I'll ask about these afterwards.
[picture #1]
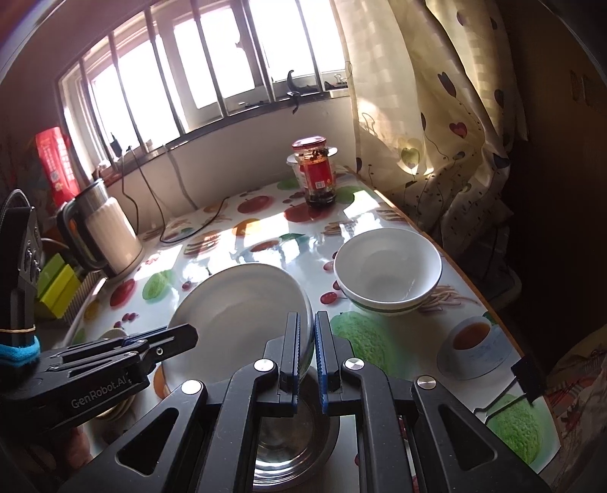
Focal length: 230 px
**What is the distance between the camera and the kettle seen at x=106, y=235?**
39.1cm

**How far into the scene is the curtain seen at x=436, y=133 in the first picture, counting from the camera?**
44.2cm

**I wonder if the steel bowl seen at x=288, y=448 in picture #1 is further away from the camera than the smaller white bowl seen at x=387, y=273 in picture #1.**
nope

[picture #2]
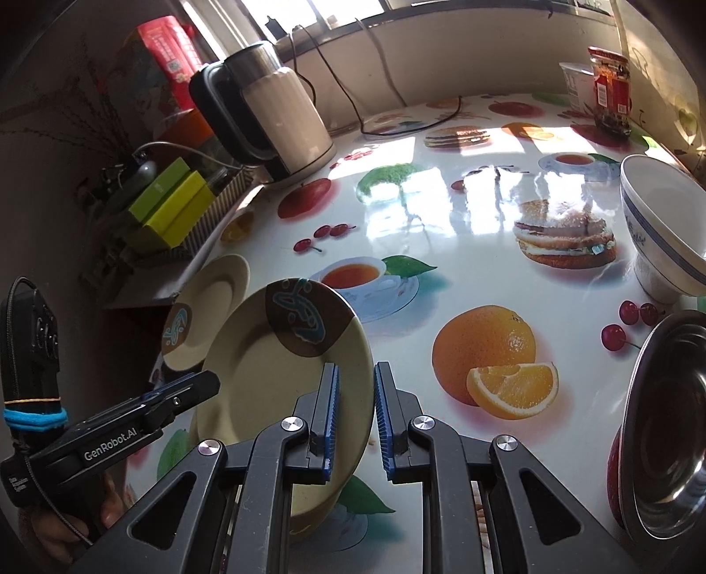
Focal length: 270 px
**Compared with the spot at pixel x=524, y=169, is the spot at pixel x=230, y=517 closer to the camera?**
yep

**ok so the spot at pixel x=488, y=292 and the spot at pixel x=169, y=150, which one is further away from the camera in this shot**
the spot at pixel x=169, y=150

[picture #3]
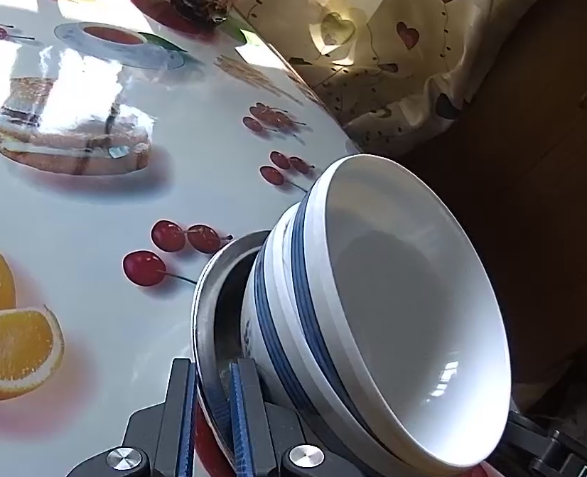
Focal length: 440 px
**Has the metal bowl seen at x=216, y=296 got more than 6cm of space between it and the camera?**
yep

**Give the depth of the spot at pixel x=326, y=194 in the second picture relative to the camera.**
32.1cm

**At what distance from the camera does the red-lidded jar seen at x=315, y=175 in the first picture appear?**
41.4cm

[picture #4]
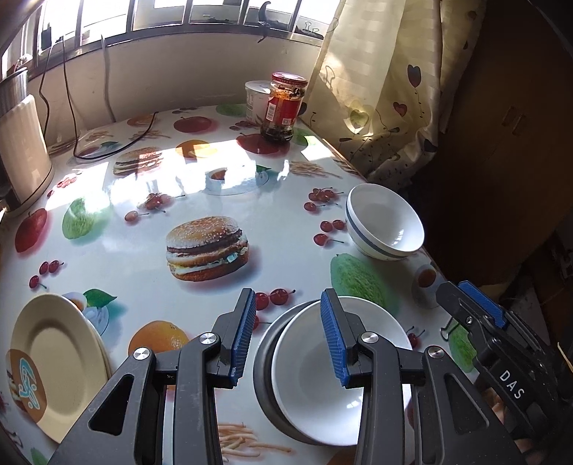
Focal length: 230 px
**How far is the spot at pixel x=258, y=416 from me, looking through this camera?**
14.5cm

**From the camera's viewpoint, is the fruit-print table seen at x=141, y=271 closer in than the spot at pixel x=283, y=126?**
yep

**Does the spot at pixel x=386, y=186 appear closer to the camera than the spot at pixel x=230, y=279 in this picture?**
nope

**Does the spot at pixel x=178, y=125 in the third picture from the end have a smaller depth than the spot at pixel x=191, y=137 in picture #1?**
yep

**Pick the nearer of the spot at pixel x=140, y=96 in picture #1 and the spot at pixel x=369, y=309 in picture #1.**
the spot at pixel x=369, y=309 in picture #1

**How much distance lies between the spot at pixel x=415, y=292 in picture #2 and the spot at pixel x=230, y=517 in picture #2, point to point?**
17.2cm

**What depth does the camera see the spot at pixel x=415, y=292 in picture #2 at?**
19.0cm

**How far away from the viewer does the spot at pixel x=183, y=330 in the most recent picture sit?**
17.8cm

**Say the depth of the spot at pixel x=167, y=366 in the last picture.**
6.2cm

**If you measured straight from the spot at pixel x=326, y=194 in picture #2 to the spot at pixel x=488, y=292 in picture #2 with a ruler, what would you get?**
23.6cm

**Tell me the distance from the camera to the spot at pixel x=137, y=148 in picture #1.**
53.1cm

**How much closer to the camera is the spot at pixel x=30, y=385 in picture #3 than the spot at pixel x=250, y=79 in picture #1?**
43.5cm

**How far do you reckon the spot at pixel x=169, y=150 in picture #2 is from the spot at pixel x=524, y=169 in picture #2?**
62.3cm

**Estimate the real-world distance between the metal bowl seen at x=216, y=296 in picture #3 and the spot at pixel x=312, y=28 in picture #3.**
55.0cm

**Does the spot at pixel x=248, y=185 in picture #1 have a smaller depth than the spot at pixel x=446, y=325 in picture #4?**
nope

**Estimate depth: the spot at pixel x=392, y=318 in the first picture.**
23.6cm

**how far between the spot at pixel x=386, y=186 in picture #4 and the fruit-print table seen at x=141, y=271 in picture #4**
59.7cm

